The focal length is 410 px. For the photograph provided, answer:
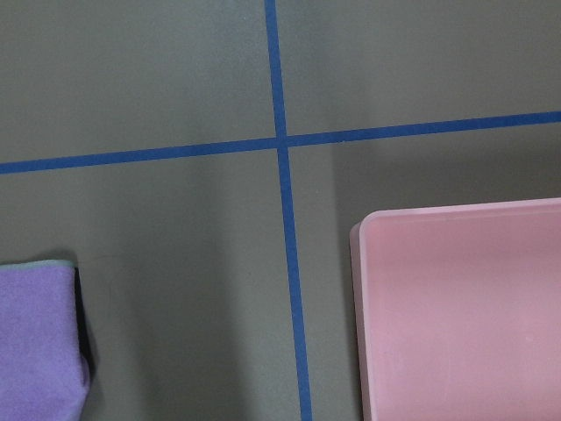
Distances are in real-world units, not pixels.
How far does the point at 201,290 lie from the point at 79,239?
12.3 centimetres

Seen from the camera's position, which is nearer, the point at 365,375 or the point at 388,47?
the point at 365,375

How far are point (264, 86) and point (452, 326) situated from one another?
279mm

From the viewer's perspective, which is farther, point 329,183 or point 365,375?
point 329,183

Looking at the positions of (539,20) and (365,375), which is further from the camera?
(539,20)

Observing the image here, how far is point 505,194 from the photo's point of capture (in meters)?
0.371

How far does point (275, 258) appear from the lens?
0.372m

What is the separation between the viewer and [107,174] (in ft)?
1.231

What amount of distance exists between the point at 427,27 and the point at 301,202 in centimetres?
20.0

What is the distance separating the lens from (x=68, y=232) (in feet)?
1.229

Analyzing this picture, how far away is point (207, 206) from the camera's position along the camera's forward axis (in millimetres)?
374

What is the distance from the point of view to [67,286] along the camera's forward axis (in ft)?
1.164

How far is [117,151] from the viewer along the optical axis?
0.376 m

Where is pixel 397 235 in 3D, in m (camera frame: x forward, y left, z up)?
(0.369, -0.105, -0.024)

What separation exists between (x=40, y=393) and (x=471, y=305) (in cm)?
38.5

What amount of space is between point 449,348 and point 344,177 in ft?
0.594

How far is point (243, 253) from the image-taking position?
37.3 cm

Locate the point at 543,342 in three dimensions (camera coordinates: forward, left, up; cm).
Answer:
(36.4, -23.6, -12.0)

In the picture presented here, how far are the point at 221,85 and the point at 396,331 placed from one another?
27.7cm

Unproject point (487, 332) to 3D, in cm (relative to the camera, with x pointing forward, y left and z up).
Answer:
(36.5, -18.6, -11.1)

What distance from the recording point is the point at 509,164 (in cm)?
37.3
